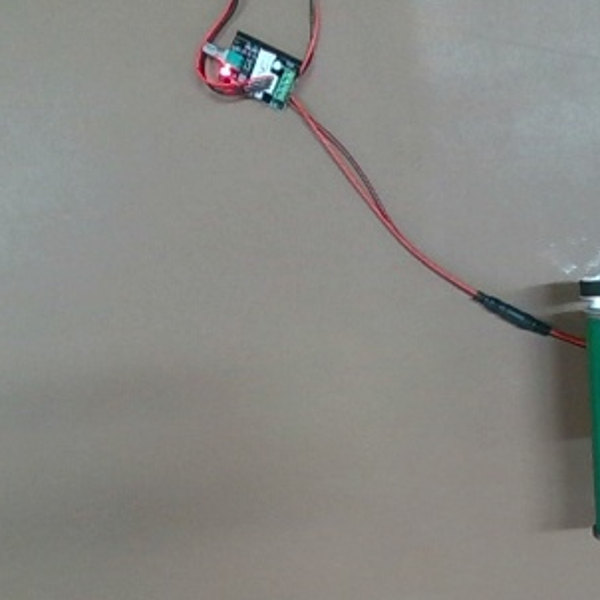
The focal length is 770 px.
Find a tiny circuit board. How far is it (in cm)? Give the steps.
Position in the image: (261, 64)
Edges: (227, 56), (292, 86)
Size in the image = √((292 − 227)² + (86 − 56)²) = 72 px
Actual size ≈ 4.9 cm
Distance = focal length × actual size / size in the image = 770 × 4.9 / 72 = 52.4 cm
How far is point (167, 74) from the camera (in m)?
0.533
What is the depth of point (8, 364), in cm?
58.1
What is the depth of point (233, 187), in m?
0.548
